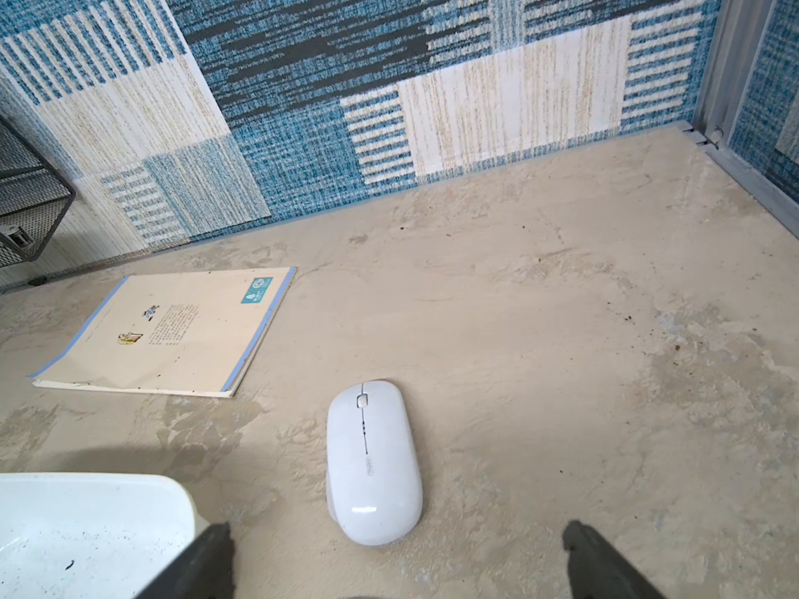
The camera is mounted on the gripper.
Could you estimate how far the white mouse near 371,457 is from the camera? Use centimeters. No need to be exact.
About 26 cm
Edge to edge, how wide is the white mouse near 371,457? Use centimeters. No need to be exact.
About 6 cm
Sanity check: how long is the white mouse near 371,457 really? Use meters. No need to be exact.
About 0.11 m
